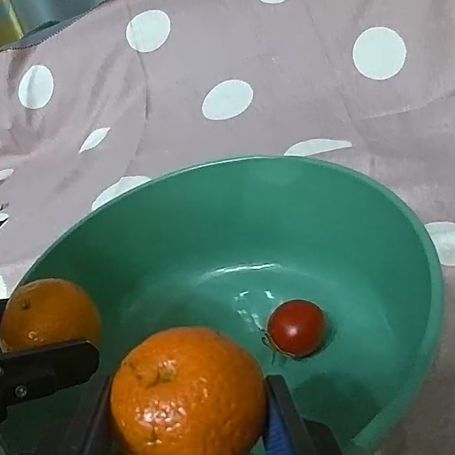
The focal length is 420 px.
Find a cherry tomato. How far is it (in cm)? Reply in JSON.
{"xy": [297, 327], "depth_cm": 20.9}
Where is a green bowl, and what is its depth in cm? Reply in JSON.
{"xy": [406, 244], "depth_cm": 16.3}
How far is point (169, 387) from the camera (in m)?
0.098
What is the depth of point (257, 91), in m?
0.483
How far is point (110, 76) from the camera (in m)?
0.563
